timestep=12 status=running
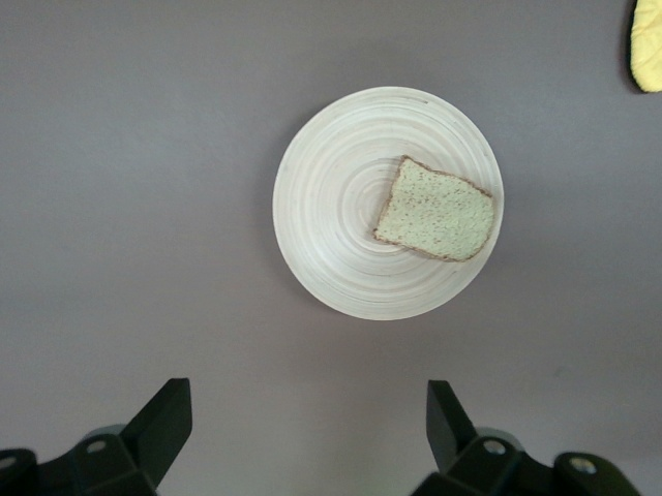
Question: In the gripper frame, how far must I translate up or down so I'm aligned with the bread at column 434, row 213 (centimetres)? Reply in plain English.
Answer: In the end effector frame, the vertical misalignment between the approach axis and the bread at column 434, row 213 is 8.1 cm up.

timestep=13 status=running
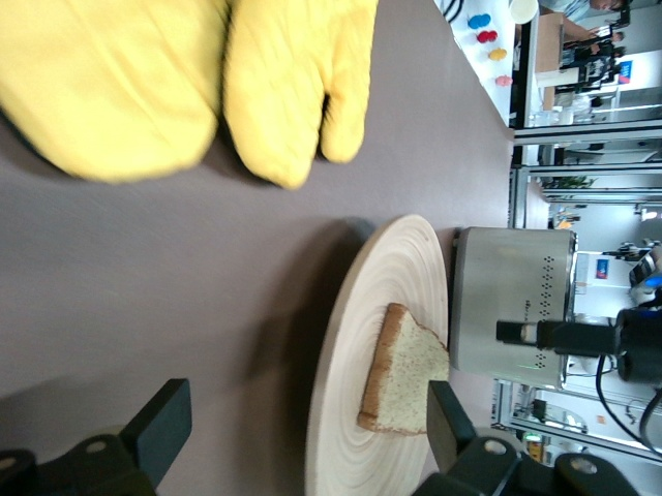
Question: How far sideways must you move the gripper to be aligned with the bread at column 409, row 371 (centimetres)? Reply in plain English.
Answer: For the fingers to line up with the bread at column 409, row 371, the hand should shift 8.1 cm right.

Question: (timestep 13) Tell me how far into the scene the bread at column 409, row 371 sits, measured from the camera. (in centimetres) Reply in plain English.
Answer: The camera sees the bread at column 409, row 371 at a depth of 38.2 cm.

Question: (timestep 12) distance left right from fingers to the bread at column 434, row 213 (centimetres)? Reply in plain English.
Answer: Measured sideways from the fingers, the position of the bread at column 434, row 213 is 14.2 cm right.

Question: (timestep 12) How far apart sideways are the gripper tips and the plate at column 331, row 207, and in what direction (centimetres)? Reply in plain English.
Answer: The lateral shift required before the jaws line up with the plate at column 331, row 207 is 0.6 cm right.

